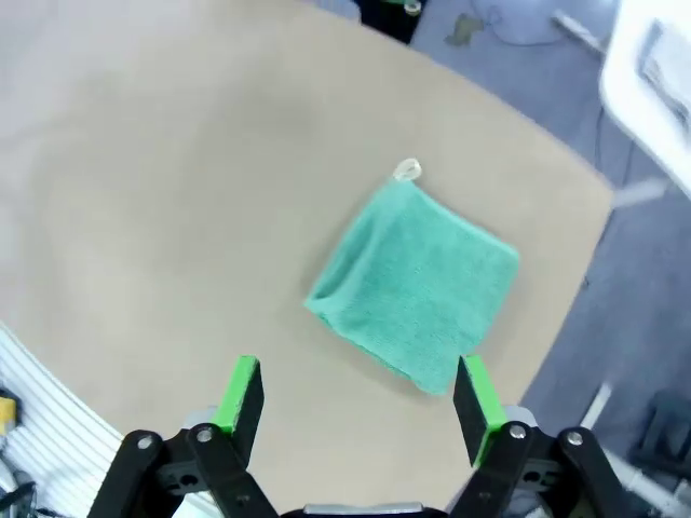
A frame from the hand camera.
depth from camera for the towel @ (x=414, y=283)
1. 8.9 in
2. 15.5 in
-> 2
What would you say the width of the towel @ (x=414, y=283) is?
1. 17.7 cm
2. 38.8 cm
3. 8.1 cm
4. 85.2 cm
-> 1
